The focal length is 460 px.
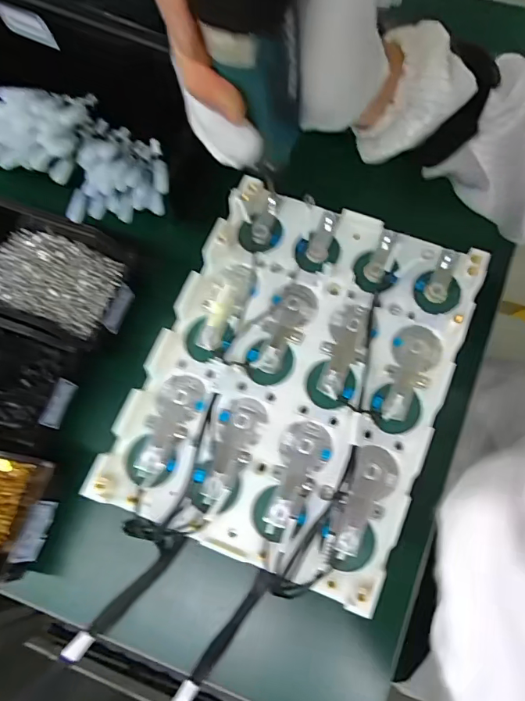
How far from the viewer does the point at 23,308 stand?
1.470 feet

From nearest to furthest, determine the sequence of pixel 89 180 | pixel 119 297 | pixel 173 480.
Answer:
pixel 173 480 < pixel 89 180 < pixel 119 297

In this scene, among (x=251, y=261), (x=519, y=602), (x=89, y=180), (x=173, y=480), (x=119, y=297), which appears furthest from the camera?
(x=119, y=297)

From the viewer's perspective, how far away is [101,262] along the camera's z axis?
46.3cm

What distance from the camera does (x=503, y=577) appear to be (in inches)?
3.22

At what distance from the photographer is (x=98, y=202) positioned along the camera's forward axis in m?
0.407

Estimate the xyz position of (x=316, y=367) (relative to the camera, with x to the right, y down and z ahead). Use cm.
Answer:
(3.7, 1.4, 29.0)

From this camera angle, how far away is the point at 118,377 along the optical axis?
1.541ft

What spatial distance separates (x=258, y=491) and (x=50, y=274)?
1.016 ft

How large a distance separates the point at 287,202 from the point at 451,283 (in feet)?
0.417

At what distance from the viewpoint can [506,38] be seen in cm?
60.4

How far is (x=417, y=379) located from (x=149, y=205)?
26.9 centimetres

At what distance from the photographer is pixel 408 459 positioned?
25.9cm

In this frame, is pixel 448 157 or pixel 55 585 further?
pixel 55 585

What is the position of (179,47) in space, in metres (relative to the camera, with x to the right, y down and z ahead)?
(-0.033, -0.126, 0.214)

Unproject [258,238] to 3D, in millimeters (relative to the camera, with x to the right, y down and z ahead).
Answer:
(0, -74, 329)

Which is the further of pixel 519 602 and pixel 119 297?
pixel 119 297

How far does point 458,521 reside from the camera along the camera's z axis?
0.311ft

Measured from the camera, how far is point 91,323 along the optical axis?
444 mm

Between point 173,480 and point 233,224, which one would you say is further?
point 233,224

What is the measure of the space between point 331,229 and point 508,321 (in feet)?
3.609

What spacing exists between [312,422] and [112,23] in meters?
0.346

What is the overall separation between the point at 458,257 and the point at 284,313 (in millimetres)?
123
